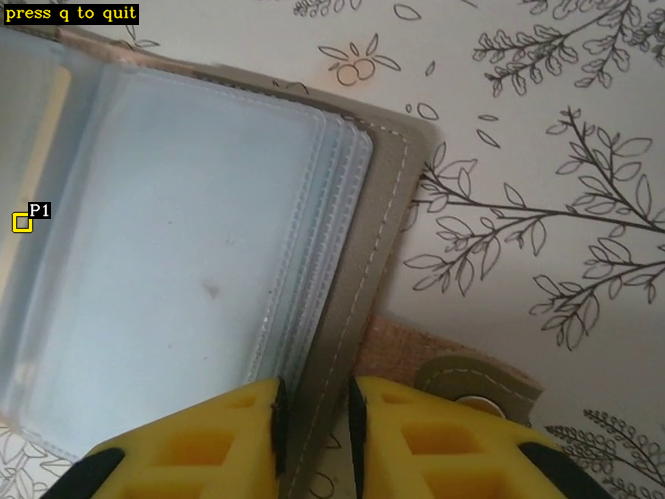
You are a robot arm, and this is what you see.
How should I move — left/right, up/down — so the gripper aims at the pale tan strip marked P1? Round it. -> Left: 7 cm, up: 3 cm
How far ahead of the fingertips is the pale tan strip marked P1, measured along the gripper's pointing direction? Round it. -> 3 cm
